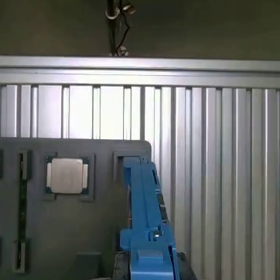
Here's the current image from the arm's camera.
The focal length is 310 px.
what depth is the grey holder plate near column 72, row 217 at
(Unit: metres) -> Somewhere near 0.368 m.
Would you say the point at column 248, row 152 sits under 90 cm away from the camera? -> Yes.
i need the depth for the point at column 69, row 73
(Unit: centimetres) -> Its depth is about 39.0 cm.
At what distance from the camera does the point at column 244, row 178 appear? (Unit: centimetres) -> Estimated at 40.0 cm.
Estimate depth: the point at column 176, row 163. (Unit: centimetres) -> About 39.3 cm from the camera.
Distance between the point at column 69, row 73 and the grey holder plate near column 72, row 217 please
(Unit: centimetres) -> Roughly 18.2 cm.
